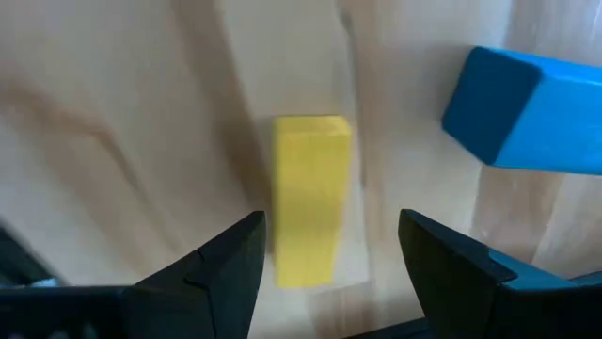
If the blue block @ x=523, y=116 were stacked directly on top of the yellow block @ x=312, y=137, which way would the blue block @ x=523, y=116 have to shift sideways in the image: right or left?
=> left
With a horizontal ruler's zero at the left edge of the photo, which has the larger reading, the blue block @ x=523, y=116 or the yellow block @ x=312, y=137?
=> the blue block
